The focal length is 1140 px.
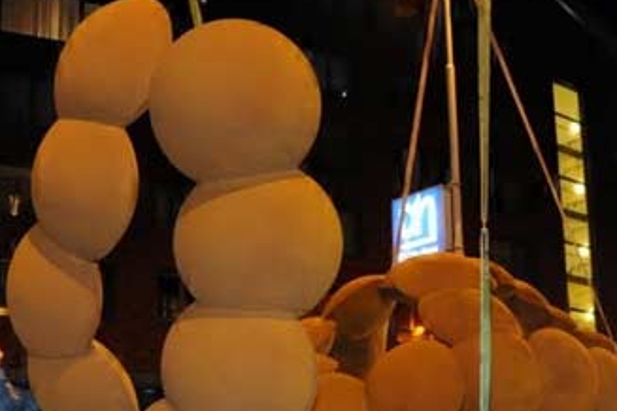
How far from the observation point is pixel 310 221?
20.6ft

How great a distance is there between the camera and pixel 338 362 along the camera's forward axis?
35.0ft

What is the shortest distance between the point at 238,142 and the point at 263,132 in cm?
14

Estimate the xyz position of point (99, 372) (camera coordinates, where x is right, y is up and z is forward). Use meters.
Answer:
(-1.27, -1.02, 6.98)

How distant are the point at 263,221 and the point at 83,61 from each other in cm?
171

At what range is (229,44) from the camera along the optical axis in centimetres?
632

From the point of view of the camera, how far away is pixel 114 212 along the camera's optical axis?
6.82 m

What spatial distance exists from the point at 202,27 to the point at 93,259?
1606 millimetres

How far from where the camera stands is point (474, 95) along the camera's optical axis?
39.3 m

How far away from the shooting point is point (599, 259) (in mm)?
43562

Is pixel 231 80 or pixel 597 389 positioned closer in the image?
pixel 231 80

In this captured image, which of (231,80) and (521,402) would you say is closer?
(231,80)

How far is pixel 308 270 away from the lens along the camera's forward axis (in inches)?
245

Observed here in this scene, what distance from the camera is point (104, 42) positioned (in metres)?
7.03

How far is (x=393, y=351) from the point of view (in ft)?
30.0

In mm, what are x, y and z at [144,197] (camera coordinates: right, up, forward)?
(-4486, 204, 31941)

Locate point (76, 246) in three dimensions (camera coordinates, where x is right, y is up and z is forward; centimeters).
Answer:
(-137, -25, 690)

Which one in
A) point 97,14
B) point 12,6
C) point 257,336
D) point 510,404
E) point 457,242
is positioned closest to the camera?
point 257,336

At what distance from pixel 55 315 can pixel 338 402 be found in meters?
3.21

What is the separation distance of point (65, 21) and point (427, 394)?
26119 mm

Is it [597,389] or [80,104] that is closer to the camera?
[80,104]

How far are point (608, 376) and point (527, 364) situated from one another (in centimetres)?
129

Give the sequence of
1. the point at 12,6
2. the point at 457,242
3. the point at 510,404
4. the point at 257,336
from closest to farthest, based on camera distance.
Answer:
1. the point at 257,336
2. the point at 510,404
3. the point at 457,242
4. the point at 12,6
